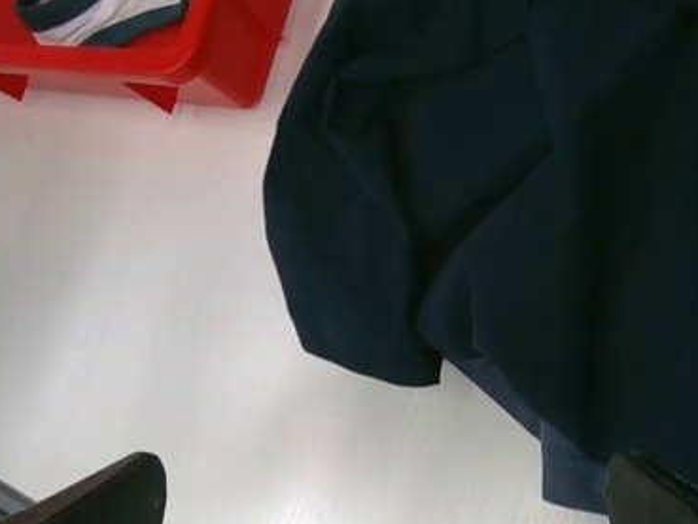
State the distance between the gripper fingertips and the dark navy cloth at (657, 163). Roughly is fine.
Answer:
~17cm
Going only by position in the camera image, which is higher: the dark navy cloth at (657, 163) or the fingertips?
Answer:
the dark navy cloth at (657, 163)
